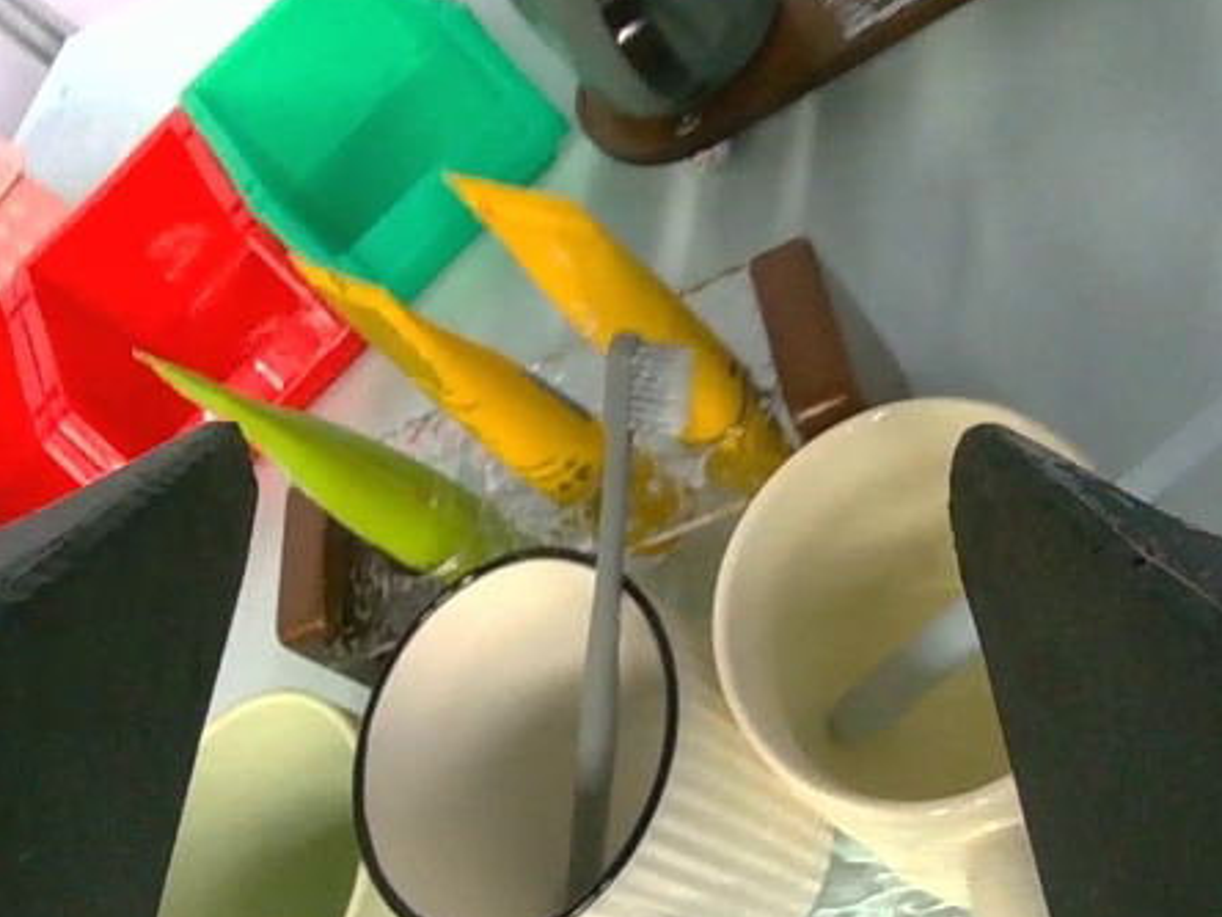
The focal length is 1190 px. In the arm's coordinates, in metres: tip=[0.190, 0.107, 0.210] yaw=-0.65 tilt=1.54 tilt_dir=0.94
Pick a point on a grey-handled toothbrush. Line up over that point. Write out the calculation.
Grey-handled toothbrush: pixel (604, 590)
Where the gripper would land: (1064, 812)
Gap right in the picture: about -0.064 m
Gap up in the picture: about 0.034 m
Picture right, in the arm's axes = (cos(yaw), sin(yaw)) = (cos(-0.65), sin(-0.65)) = (0.796, -0.605)
Picture up, in the arm's axes = (-sin(yaw), cos(yaw)) = (0.605, 0.796)
Move = gap right * picture right + gap up * picture up = -0.064 * (0.796, -0.605) + 0.034 * (0.605, 0.796) = (-0.030, 0.066) m
Target = tip + move = (0.190, 0.107) + (-0.030, 0.066) = (0.160, 0.173) m
Length of the move = sqrt((-0.030)^2 + 0.066^2) = 0.072 m
Lined up before the move (within 0.02 m)? 0.072 >= 0.02, so no
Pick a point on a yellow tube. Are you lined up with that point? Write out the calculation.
Yellow tube: pixel (485, 378)
Where the gripper would land: (1064, 812)
Gap right in the picture: about -0.091 m
Gap up in the picture: about 0.093 m
Picture right, in the arm's axes = (cos(yaw), sin(yaw)) = (cos(-0.65), sin(-0.65)) = (0.796, -0.605)
Picture up, in the arm's axes = (-sin(yaw), cos(yaw)) = (0.605, 0.796)
Move = gap right * picture right + gap up * picture up = -0.091 * (0.796, -0.605) + 0.093 * (0.605, 0.796) = (-0.016, 0.129) m
Target = tip + move = (0.190, 0.107) + (-0.016, 0.129) = (0.174, 0.236) m
Length of the move = sqrt((-0.016)^2 + 0.129^2) = 0.130 m
Lined up (within 0.02 m)? 0.130 >= 0.02, so no
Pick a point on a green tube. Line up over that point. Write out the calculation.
Green tube: pixel (345, 466)
Where the gripper would land: (1064, 812)
Gap right in the picture: about -0.144 m
Gap up in the picture: about 0.087 m
Picture right, in the arm's axes = (cos(yaw), sin(yaw)) = (cos(-0.65), sin(-0.65)) = (0.796, -0.605)
Picture up, in the arm's axes = (-sin(yaw), cos(yaw)) = (0.605, 0.796)
Move = gap right * picture right + gap up * picture up = -0.144 * (0.796, -0.605) + 0.087 * (0.605, 0.796) = (-0.062, 0.156) m
Target = tip + move = (0.190, 0.107) + (-0.062, 0.156) = (0.128, 0.263) m
Length of the move = sqrt((-0.062)^2 + 0.156^2) = 0.168 m
Lined up before the move (within 0.02 m)? 0.168 >= 0.02, so no
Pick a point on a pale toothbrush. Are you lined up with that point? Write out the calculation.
Pale toothbrush: pixel (1187, 436)
Where the gripper would land: (1064, 812)
Gap right in the picture: about 0.060 m
Gap up in the picture: about 0.030 m
Picture right, in the arm's axes = (cos(yaw), sin(yaw)) = (cos(-0.65), sin(-0.65)) = (0.796, -0.605)
Picture up, in the arm's axes = (-sin(yaw), cos(yaw)) = (0.605, 0.796)
Move = gap right * picture right + gap up * picture up = 0.060 * (0.796, -0.605) + 0.030 * (0.605, 0.796) = (0.066, -0.012) m
Target = tip + move = (0.190, 0.107) + (0.066, -0.012) = (0.256, 0.095) m
Length of the move = sqrt(0.066^2 + (-0.012)^2) = 0.067 m
Lined up (within 0.02 m)? 0.067 >= 0.02, so no
